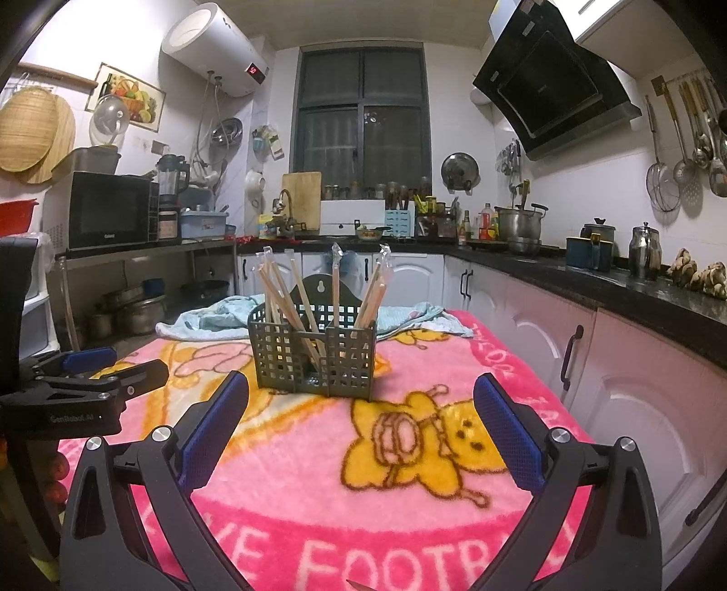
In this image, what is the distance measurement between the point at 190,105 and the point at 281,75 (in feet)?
3.241

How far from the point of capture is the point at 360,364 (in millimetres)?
356

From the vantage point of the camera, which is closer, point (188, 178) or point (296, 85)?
point (188, 178)

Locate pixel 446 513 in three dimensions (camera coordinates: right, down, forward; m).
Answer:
(0.073, 0.183, 0.177)

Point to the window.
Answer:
(361,107)

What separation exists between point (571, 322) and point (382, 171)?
1.975 m

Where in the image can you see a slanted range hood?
[552,77]

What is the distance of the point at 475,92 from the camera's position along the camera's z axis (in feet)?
5.392

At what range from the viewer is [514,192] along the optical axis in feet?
5.261

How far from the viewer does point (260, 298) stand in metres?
0.729

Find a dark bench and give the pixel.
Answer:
(636, 291)

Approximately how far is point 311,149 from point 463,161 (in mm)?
1260

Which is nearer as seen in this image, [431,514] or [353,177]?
[431,514]

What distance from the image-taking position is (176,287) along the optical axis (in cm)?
147.7

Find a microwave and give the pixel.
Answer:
(109,209)

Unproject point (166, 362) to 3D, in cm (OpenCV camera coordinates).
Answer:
(-37.1, 12.3, 43.0)

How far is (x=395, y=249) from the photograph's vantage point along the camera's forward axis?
154.0 centimetres

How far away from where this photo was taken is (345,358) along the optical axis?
0.357 metres

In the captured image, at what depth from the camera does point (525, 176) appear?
1438 mm

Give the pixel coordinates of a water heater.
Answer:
(214, 48)

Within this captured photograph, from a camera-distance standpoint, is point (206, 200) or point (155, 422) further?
point (206, 200)

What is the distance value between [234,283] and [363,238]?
899mm
